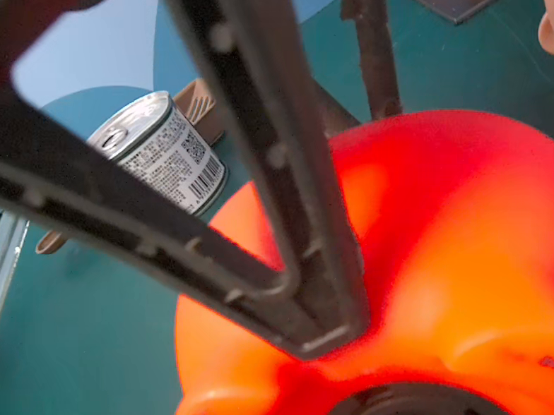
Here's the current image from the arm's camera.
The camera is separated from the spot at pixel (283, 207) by 71 mm.
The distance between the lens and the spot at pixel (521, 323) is 65 mm.
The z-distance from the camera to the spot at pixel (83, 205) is 74 mm.
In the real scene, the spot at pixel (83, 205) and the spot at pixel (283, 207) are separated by 27 mm, point to point.
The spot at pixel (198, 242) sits 78 mm from the camera.
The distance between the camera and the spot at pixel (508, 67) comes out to 273 mm.
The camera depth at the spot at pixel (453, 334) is 71 mm.
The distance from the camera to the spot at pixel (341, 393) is 86 mm.
